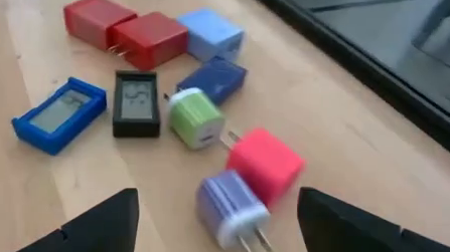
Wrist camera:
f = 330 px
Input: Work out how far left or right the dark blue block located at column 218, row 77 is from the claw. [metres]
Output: 0.017 metres right
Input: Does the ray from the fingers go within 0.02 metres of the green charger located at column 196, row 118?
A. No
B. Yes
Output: B.
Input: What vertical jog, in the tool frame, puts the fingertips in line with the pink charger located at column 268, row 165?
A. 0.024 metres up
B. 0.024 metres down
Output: B.
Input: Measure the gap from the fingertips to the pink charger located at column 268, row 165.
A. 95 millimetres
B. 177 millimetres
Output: A.
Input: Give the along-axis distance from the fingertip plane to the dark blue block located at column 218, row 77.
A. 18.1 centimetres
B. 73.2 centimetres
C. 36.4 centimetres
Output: A.
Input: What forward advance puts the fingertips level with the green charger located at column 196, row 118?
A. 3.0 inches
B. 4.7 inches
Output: B.
